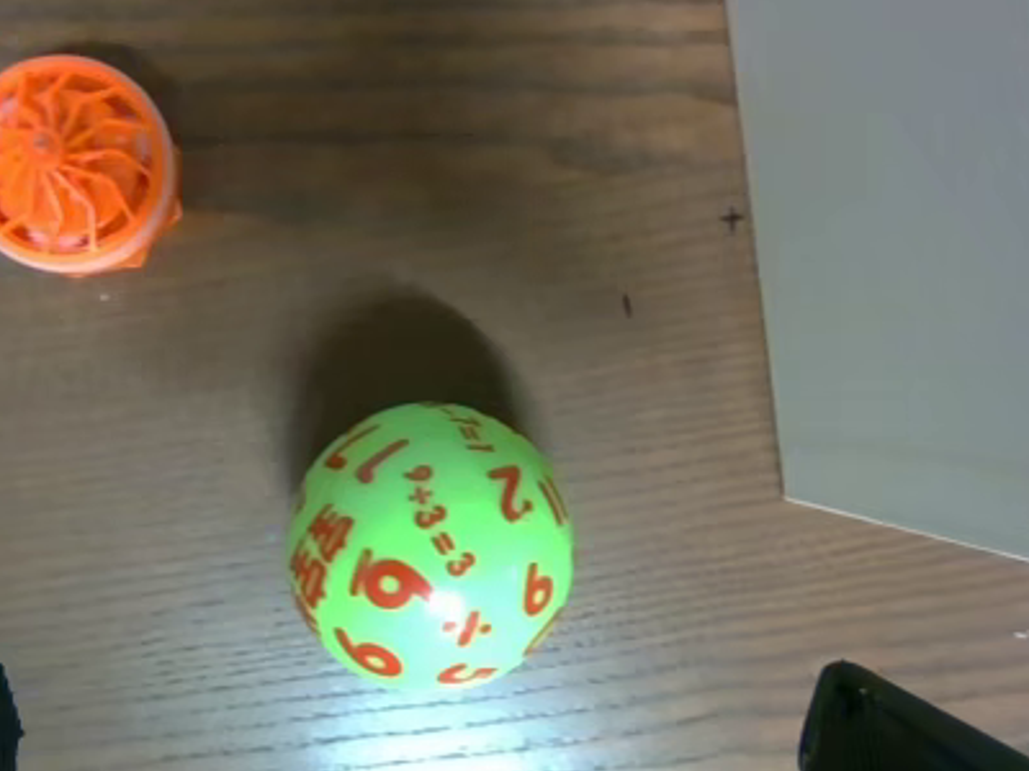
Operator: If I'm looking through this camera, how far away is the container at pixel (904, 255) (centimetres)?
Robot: About 17.1 cm.
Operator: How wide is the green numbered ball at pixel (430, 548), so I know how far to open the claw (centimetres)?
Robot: About 6.1 cm.
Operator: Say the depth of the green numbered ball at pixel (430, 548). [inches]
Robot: About 6.5 in.
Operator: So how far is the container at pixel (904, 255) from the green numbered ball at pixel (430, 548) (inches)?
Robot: About 4.5 in.
